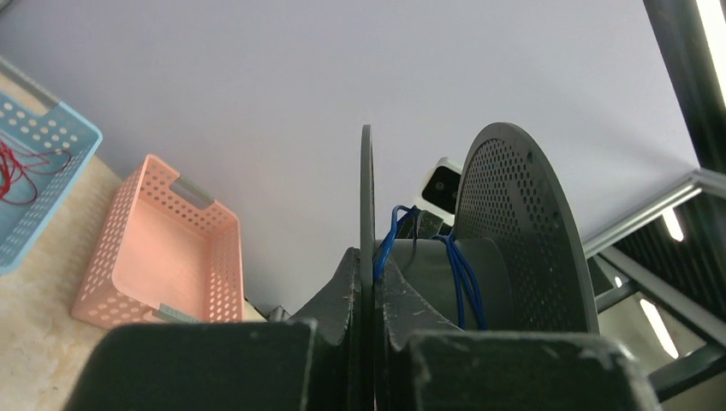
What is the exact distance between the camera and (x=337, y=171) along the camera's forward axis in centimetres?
74.4

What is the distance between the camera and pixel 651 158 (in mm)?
795

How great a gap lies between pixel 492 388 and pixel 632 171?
963 mm

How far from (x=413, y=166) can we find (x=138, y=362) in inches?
29.01

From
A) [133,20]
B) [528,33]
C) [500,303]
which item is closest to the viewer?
[500,303]

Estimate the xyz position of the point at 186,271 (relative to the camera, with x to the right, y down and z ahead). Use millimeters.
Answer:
(-320, 116, 645)

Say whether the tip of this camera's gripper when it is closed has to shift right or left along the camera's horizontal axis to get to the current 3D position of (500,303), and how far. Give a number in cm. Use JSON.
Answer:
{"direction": "right", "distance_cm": 5.7}

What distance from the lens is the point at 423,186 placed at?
36.5 cm

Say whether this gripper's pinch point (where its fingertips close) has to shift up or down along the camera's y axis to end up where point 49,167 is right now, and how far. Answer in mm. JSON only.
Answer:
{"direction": "up", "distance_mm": 73}

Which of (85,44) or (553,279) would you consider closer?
(553,279)

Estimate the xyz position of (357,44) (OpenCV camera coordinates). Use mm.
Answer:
(-21, -287, 660)

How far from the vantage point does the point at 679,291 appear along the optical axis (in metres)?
3.85

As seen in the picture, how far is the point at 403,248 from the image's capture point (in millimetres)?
190

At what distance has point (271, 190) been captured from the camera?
0.75m

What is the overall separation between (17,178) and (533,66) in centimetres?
82.6

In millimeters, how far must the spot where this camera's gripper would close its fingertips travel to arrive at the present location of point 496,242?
69

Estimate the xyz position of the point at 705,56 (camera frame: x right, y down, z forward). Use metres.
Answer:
(1.912, -0.851, 2.085)

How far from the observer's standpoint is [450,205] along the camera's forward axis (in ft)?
1.16

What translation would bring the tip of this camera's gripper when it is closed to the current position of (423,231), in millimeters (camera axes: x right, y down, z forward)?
(47, 3, 175)

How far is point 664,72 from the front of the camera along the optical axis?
72.6 centimetres

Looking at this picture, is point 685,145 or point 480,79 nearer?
point 480,79

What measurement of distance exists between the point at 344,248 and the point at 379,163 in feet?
0.67

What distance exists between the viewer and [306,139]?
715 mm

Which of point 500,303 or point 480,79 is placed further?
point 480,79

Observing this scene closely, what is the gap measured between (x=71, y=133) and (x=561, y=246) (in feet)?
2.11

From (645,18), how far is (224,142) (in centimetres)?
82.6

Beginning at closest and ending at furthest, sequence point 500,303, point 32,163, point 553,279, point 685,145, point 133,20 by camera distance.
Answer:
1. point 553,279
2. point 500,303
3. point 32,163
4. point 133,20
5. point 685,145
